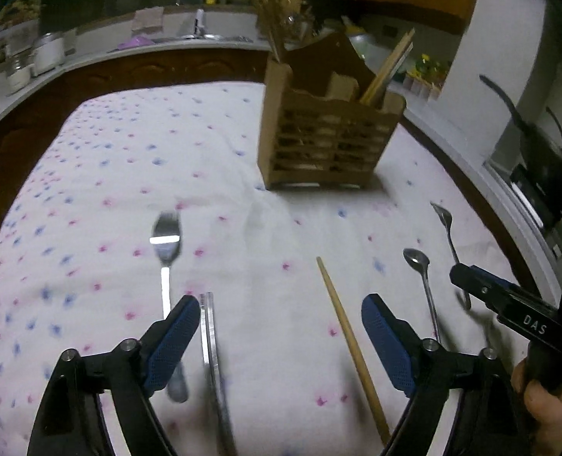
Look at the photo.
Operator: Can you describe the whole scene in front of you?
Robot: I see a kitchen table covered with a white cloth with a small floral pattern, with metal utensils and thin sticks laid out on it. A brown slatted holder with wooden items in it stands toward the back. Behind the table are kitchen counters, and my black gripper is at the bottom of the view.
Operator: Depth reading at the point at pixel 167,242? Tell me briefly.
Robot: 19.2 centimeters.
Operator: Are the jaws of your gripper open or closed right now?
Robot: Open
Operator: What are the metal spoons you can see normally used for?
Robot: They are normally used for eating, stirring or serving food.
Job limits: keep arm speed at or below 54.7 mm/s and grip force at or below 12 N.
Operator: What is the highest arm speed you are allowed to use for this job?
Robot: My arm speed must not go above 54.7 mm/s.
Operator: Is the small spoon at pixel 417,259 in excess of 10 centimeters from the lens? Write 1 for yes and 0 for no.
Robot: 1
